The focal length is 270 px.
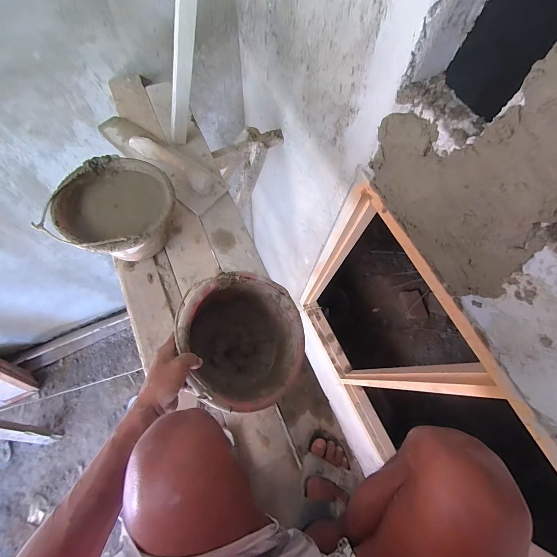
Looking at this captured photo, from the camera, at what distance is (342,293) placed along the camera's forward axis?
2711 millimetres

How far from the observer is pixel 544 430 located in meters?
0.500

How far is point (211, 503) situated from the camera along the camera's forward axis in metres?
0.249

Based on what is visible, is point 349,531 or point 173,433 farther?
point 349,531

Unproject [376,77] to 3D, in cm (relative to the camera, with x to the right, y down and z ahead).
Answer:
(19.3, -39.7, 53.4)

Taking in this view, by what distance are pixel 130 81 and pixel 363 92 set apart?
971 mm

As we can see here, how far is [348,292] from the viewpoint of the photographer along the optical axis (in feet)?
8.875

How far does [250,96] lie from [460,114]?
1047 millimetres

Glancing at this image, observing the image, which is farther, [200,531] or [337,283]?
[337,283]

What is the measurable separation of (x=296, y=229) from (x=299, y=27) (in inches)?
30.74

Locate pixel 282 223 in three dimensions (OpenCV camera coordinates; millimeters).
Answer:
(22, -322, 1596)

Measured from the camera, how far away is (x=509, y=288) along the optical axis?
18.12 inches

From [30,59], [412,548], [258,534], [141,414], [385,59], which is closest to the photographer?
[412,548]

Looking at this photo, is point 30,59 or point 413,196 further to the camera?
point 30,59

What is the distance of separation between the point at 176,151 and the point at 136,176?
0.754ft

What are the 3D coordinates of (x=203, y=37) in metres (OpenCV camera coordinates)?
(-0.287, -0.923, 1.037)

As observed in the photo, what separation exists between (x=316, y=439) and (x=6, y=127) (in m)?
1.547

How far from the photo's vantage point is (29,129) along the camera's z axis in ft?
3.593

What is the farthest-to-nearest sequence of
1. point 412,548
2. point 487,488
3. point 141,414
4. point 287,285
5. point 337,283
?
1. point 337,283
2. point 287,285
3. point 141,414
4. point 412,548
5. point 487,488

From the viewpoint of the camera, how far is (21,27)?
811 mm

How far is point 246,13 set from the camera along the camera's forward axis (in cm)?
97.6

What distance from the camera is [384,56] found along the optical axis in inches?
19.56

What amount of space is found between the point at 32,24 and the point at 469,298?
1411 mm
